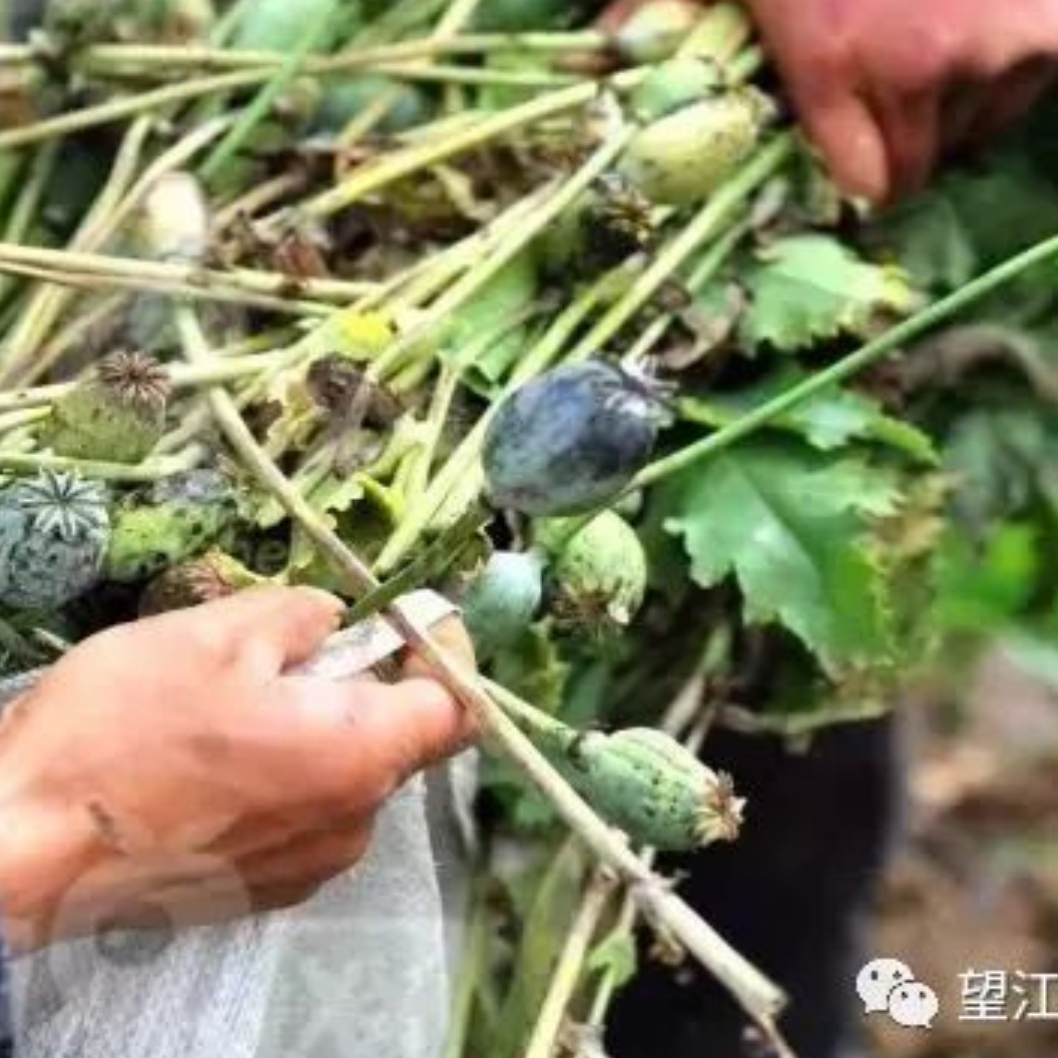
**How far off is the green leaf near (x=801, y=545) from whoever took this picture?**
around 88.8 cm

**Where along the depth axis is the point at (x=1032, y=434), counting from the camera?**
around 101.6 cm

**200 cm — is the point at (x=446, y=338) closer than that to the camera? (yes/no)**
yes

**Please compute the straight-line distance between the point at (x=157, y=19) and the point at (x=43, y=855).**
around 29.5 cm

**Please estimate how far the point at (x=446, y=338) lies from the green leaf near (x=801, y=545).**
around 9.3 cm

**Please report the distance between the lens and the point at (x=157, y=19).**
around 99.2 cm

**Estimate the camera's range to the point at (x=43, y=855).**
around 76.2 cm

